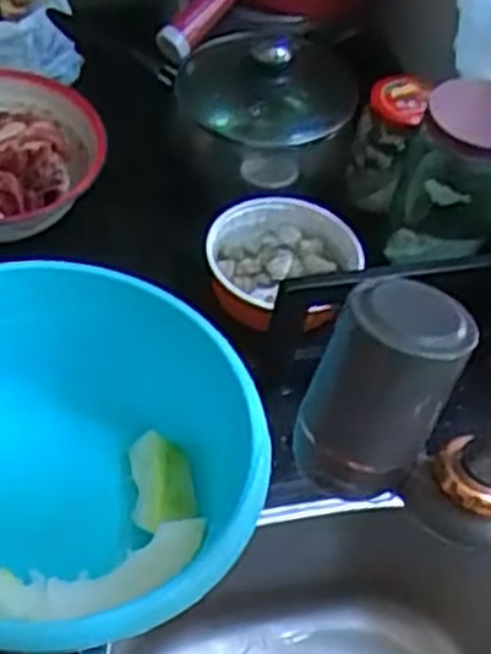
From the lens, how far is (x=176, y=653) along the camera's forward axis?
31.79 inches

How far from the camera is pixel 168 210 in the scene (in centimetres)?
103.8

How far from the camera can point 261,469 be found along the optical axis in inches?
23.92

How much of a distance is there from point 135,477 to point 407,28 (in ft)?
1.880

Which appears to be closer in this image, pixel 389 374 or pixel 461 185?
pixel 389 374

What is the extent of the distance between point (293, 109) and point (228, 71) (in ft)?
0.366

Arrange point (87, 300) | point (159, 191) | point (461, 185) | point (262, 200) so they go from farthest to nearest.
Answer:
point (159, 191)
point (262, 200)
point (461, 185)
point (87, 300)

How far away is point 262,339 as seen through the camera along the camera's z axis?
801mm

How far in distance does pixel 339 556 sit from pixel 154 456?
0.251 m

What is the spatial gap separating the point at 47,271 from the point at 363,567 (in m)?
0.411

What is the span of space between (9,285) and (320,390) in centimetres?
33.8

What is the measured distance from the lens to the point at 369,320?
1.390 feet

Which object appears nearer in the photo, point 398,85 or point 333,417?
point 333,417

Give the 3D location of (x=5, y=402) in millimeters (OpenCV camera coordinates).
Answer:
(-205, 63, 737)

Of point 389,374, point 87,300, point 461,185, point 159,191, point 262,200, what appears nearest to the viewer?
point 389,374

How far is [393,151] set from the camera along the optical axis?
92.2cm

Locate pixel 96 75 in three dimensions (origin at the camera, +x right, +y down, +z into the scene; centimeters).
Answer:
(-16.7, -27.2, 101.0)

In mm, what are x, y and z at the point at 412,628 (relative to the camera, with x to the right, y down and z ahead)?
(159, 288, 837)

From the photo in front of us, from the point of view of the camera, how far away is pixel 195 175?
986 mm

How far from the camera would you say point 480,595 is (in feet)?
2.705

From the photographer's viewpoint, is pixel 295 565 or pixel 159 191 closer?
pixel 295 565

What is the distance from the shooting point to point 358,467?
0.453 metres

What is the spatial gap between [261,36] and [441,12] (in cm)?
17.6
